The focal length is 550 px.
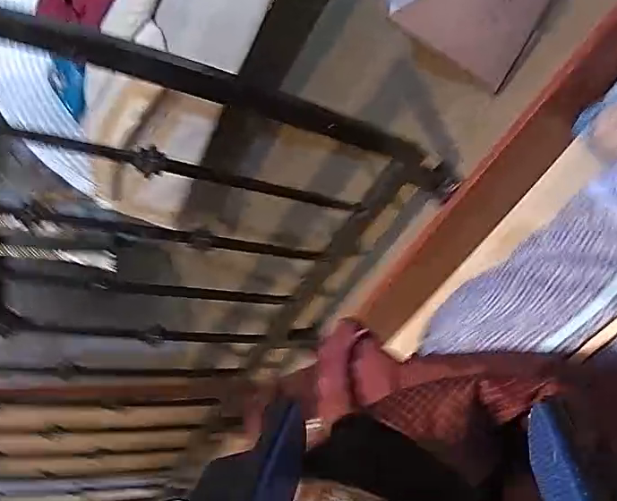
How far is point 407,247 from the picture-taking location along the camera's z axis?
0.97 meters

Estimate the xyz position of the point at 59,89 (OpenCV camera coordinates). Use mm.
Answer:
(-693, -429, 1343)

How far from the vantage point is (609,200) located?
207 mm

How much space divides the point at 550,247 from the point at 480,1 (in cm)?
55.9

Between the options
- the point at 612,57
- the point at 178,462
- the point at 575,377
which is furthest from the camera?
the point at 178,462

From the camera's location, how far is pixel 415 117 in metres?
0.95

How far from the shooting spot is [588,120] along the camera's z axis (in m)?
0.76

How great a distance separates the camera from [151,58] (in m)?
0.56

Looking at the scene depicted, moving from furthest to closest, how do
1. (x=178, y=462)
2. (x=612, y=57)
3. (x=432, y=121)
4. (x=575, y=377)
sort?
(x=178, y=462)
(x=432, y=121)
(x=612, y=57)
(x=575, y=377)

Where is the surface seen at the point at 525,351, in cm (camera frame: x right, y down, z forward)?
(9.4, 4.5, 22.5)

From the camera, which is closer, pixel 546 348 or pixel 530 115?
pixel 546 348

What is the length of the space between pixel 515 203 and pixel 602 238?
0.71 meters

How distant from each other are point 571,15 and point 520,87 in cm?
14.4

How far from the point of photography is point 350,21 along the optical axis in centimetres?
114.5

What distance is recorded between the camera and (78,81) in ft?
4.17

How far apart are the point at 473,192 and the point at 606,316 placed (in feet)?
2.21

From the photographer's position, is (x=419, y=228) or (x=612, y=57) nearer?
(x=612, y=57)

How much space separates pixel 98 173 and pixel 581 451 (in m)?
1.21

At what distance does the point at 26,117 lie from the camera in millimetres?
1366

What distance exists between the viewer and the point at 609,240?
0.20 meters

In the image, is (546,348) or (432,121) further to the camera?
(432,121)

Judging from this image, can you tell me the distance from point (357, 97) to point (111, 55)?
0.64 metres

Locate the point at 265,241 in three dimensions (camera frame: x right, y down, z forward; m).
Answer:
(-0.099, -0.022, 1.261)
